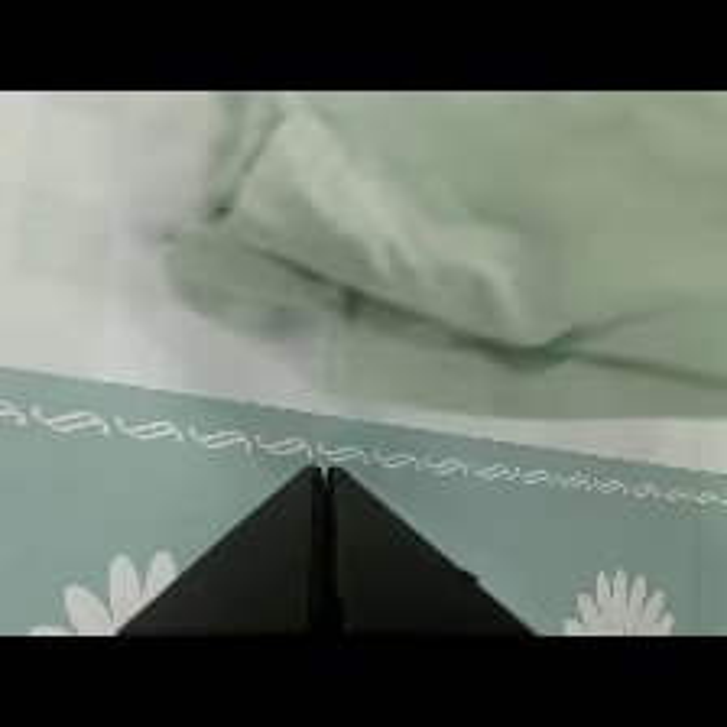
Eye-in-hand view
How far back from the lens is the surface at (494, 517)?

That's 45.0 cm.

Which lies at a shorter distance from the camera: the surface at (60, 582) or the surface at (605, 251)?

the surface at (60, 582)

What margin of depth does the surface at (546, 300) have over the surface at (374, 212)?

The surface at (546, 300) is 6.4 cm farther back.

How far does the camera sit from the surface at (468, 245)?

It's about 46.1 cm away.

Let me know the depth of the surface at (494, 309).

I'd estimate 46.5 cm.

